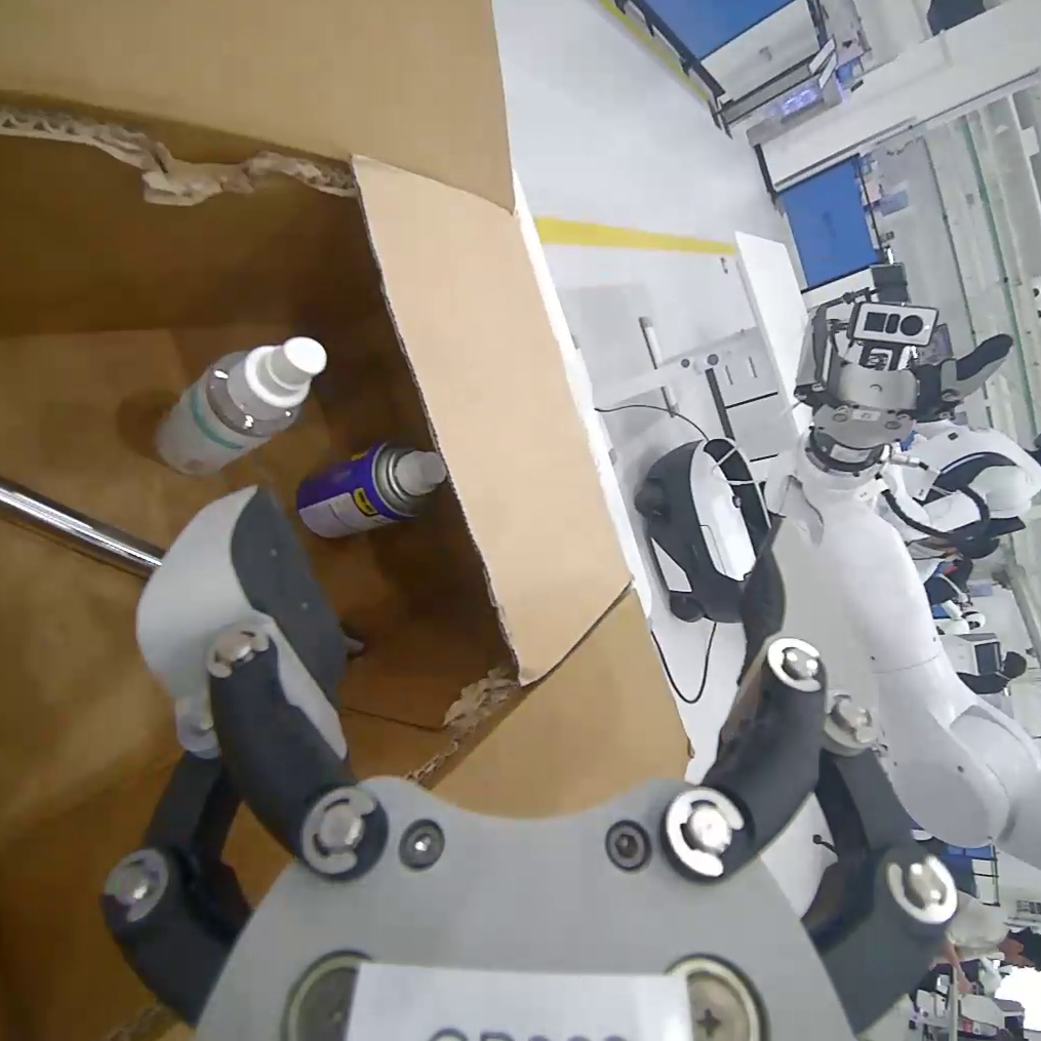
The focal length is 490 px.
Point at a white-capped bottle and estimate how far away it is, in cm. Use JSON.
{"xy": [243, 399], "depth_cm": 20.5}
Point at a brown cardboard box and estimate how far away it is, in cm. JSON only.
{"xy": [38, 309], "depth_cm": 19.7}
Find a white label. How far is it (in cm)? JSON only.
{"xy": [398, 1001], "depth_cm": 4.6}
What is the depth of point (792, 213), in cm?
484.6
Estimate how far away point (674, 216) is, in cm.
287.1
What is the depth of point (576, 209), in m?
2.036
